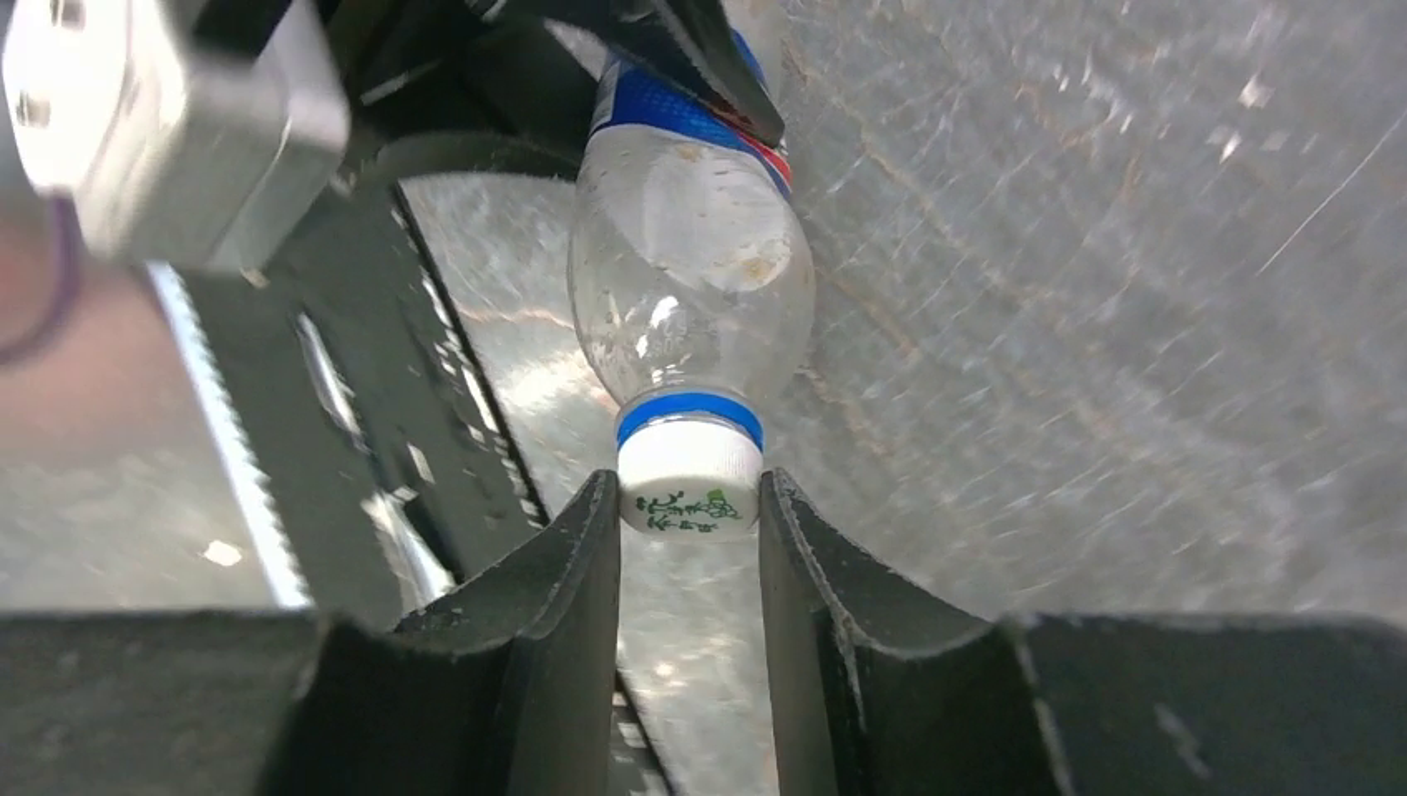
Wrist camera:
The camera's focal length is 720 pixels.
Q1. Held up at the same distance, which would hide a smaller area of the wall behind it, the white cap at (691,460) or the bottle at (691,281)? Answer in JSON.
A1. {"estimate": "the white cap"}

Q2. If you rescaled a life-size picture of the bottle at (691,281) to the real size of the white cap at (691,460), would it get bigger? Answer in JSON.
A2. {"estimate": "no"}

